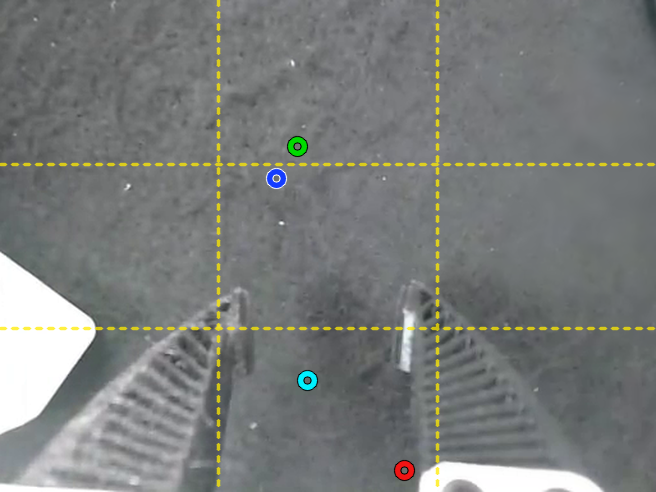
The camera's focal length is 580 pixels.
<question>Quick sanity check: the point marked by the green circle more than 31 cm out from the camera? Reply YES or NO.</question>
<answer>NO.</answer>
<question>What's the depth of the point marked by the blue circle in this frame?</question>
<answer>About 14.5 cm.</answer>
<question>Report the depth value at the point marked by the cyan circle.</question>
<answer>About 14.3 cm.</answer>
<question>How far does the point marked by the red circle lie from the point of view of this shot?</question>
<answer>About 14.3 cm.</answer>
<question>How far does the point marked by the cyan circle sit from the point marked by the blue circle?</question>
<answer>About 5.1 cm.</answer>
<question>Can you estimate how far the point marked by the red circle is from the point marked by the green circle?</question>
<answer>About 8.4 cm.</answer>
